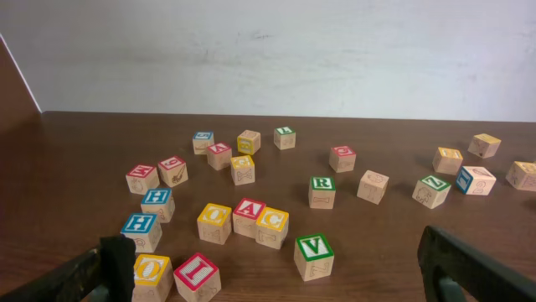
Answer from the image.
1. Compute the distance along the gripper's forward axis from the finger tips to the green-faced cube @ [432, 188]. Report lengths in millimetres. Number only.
227
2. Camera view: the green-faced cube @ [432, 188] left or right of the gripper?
right
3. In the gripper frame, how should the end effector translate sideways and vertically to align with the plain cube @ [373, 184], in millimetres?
right by 139; down by 125
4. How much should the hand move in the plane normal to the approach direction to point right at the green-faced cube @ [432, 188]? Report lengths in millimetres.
right by 215; down by 127
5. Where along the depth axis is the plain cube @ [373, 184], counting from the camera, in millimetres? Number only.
360
